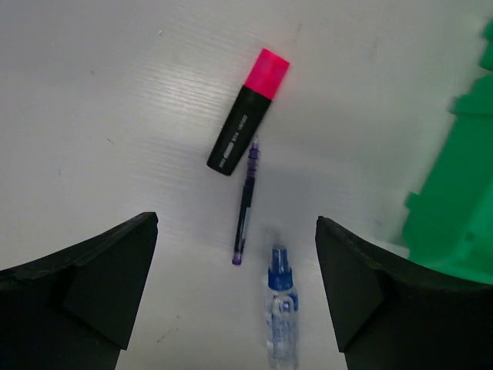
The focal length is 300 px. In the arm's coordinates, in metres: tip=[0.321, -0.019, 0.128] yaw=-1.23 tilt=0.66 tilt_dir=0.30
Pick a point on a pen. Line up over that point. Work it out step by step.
Pen: at (247, 194)
Where the gripper would land: (236, 175)
Error right in the image ≈ 0.010 m
Error up in the image ≈ -0.016 m
Image right, in the arm's axes = (cos(yaw), sin(yaw)) = (cos(-1.23), sin(-1.23)) = (0.334, -0.942)
Image up, in the arm's axes = (-sin(yaw), cos(yaw)) = (0.942, 0.334)
Move = error right · image right + error up · image up = 0.010 · (0.334, -0.942) + (-0.016) · (0.942, 0.334) = (-0.012, -0.015) m
New position = tip + move = (0.321, -0.019) + (-0.012, -0.015) = (0.309, -0.034) m
Length of the move = √((-0.012)² + (-0.015)²) = 0.019 m
Lined up already (within 0.02 m)? 0.019 < 0.02, so yes
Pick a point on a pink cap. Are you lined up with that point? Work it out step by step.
Pink cap: at (264, 80)
Where the gripper would land: (236, 175)
Error right in the image ≈ 0.023 m
Error up in the image ≈ 0.079 m
Image right, in the arm's axes = (cos(yaw), sin(yaw)) = (cos(-1.23), sin(-1.23)) = (0.334, -0.942)
Image up, in the arm's axes = (-sin(yaw), cos(yaw)) = (0.942, 0.334)
Move = error right · image right + error up · image up = 0.023 · (0.334, -0.942) + 0.079 · (0.942, 0.334) = (0.082, 0.005) m
New position = tip + move = (0.321, -0.019) + (0.082, 0.005) = (0.403, -0.014) m
Length of the move = √(0.082² + 0.005²) = 0.082 m
Lined up (within 0.02 m)? 0.082 ≥ 0.02, so no
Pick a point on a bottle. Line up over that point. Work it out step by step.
Bottle: at (281, 300)
Where the gripper would land: (236, 175)
Error right in the image ≈ 0.042 m
Error up in the image ≈ -0.115 m
Image right, in the arm's axes = (cos(yaw), sin(yaw)) = (cos(-1.23), sin(-1.23)) = (0.334, -0.942)
Image up, in the arm's axes = (-sin(yaw), cos(yaw)) = (0.942, 0.334)
Move = error right · image right + error up · image up = 0.042 · (0.334, -0.942) + (-0.115) · (0.942, 0.334) = (-0.094, -0.078) m
New position = tip + move = (0.321, -0.019) + (-0.094, -0.078) = (0.227, -0.097) m
Length of the move = √((-0.094)² + (-0.078)²) = 0.122 m
Lined up already (within 0.02 m)? 0.122 ≥ 0.02, so no
